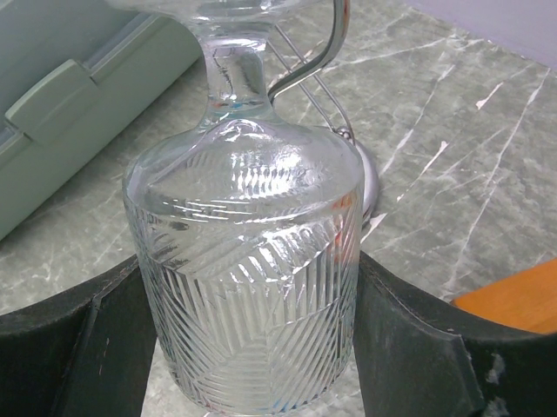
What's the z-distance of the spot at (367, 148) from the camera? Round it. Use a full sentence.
The spot at (367, 148) has a depth from the camera of 44 cm.

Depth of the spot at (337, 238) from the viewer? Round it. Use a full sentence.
The camera sees the spot at (337, 238) at a depth of 10 cm.

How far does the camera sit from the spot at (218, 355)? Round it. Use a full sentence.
The range from the camera to the spot at (218, 355) is 11 cm.

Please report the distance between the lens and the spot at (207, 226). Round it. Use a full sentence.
The distance between the camera and the spot at (207, 226) comes out to 9 cm.

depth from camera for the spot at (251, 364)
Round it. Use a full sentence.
The spot at (251, 364) lies at roughly 11 cm from the camera.

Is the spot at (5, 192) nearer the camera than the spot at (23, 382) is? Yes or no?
No

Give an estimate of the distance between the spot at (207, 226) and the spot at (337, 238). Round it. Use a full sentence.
distance from the spot at (207, 226) to the spot at (337, 238) is roughly 4 cm

